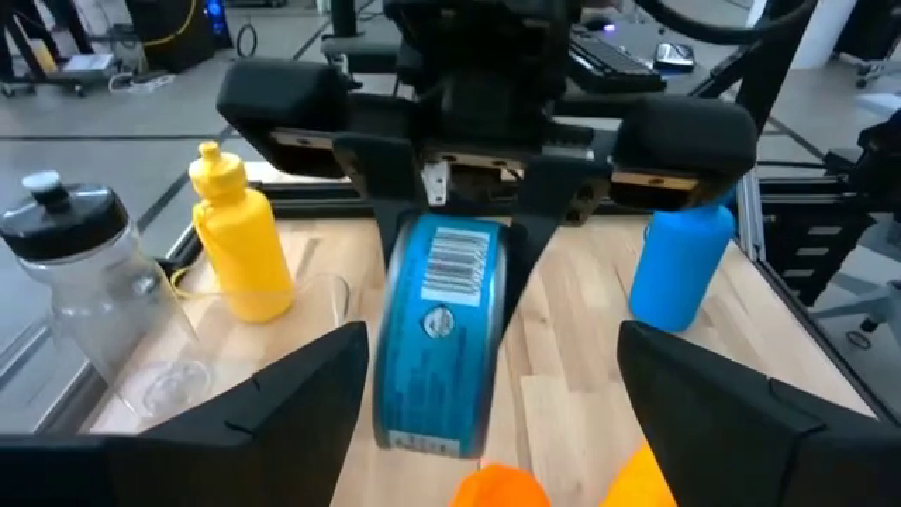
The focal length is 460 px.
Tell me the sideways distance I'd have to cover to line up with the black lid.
10.4 inches left
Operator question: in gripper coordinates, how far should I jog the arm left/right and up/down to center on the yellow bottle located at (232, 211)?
8.7 inches left; 2.0 inches down
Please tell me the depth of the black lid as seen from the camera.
11.6 inches
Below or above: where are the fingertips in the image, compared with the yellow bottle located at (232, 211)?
below
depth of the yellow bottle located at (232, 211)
17.0 inches
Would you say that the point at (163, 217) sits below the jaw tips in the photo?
no
